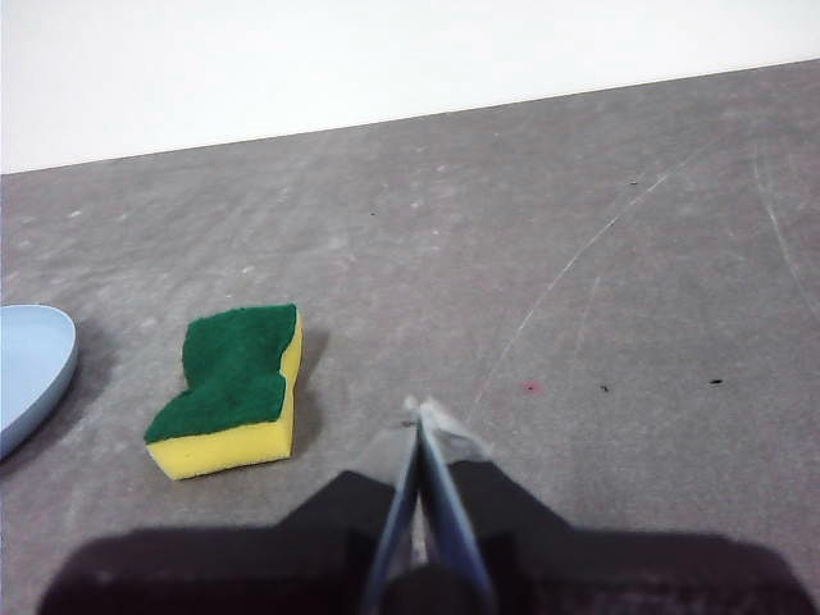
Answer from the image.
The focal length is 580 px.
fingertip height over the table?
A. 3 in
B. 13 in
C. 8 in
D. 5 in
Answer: D
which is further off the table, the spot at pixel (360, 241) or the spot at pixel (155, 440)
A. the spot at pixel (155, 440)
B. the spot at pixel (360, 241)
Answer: A
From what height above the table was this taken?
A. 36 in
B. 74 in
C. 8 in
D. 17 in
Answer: C
